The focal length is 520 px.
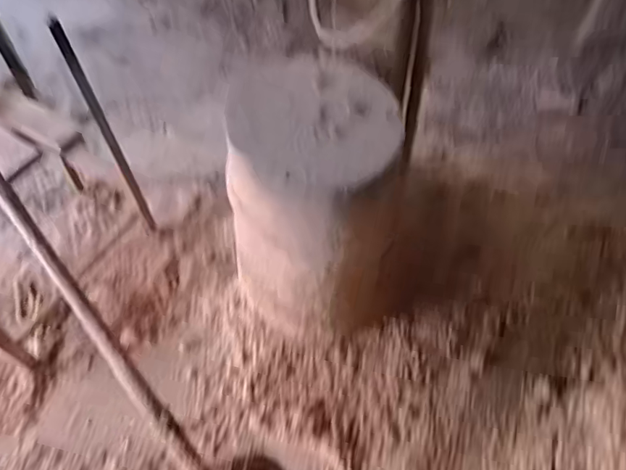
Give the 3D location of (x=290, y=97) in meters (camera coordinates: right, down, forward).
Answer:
(-0.042, -0.251, 0.960)

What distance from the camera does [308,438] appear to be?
124.8 centimetres

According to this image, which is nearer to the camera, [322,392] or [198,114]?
[322,392]

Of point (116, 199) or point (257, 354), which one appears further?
point (116, 199)

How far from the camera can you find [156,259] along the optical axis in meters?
1.583

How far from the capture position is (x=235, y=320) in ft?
4.597

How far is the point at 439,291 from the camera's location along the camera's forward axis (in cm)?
140.7

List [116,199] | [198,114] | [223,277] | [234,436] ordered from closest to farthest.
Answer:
[234,436], [223,277], [116,199], [198,114]

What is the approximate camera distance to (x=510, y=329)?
4.579 ft

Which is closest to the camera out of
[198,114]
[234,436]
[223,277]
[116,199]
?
[234,436]

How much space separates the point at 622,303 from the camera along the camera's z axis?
4.642ft

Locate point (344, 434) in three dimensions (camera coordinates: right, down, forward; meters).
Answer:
(0.075, 0.474, 1.249)

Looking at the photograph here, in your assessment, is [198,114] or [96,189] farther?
[198,114]

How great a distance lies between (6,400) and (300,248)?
932 mm

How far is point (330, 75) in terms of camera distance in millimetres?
978

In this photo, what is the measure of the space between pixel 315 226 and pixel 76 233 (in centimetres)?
106.1

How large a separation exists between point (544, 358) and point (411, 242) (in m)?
0.450

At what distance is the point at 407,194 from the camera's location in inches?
58.63

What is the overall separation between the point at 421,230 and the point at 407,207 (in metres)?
0.073

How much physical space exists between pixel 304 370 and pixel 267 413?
13.7cm

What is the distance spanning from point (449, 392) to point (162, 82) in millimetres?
1529

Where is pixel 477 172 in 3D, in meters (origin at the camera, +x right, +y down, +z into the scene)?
(0.532, -0.201, 1.698)

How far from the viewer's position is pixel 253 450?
125.6cm
